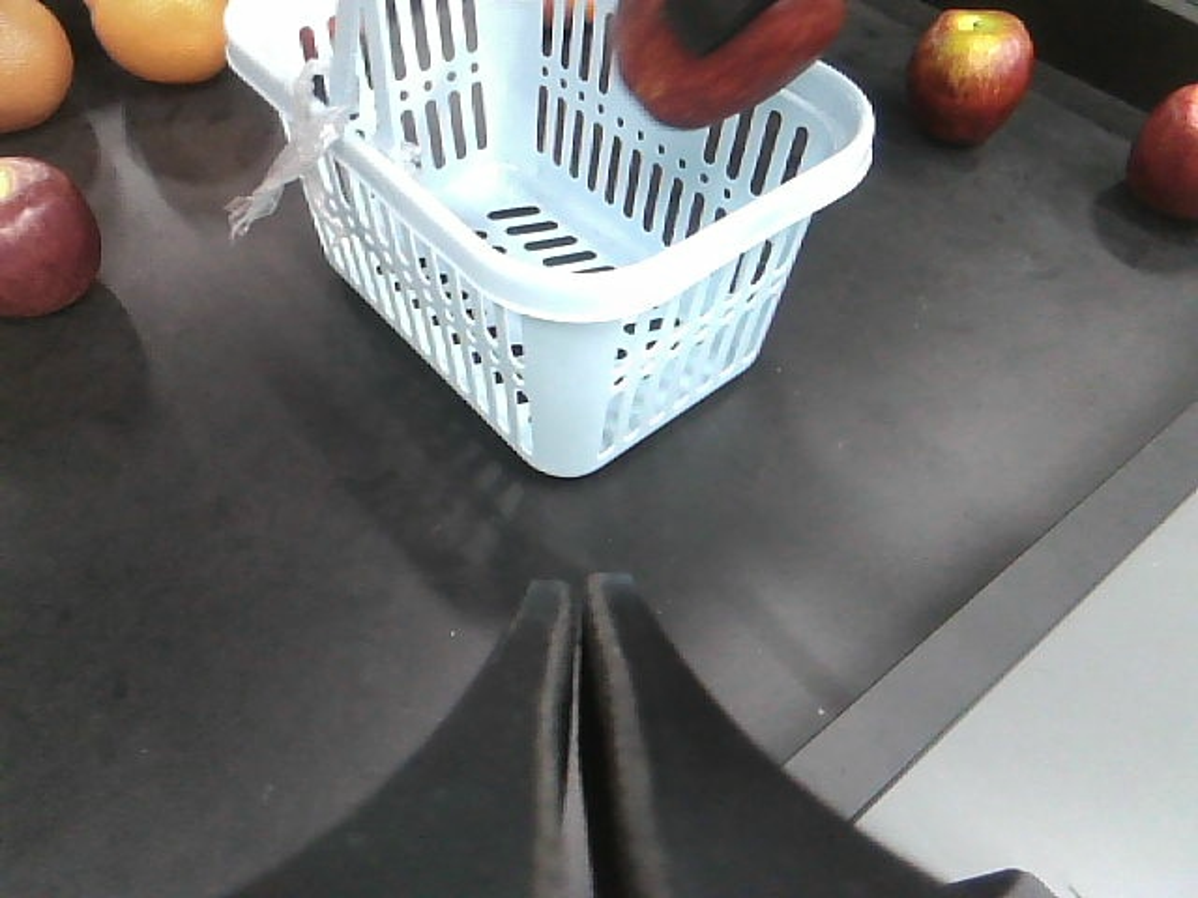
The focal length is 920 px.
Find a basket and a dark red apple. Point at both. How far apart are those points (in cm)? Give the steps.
Basket: at (605, 294), depth ≈ 32.5 cm
Dark red apple: at (687, 88), depth ≈ 32.0 cm
Gap in the image plane ≈ 7.6 cm
Depth gap = 32.5 − 32.0 = 0.5 cm
Distance = √(gap in the image plane² + depth gap²) = √(7.6² + 0.5²) = 7.6 cm
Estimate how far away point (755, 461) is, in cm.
45.9
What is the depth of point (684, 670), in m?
0.090
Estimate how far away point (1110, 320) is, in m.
0.531
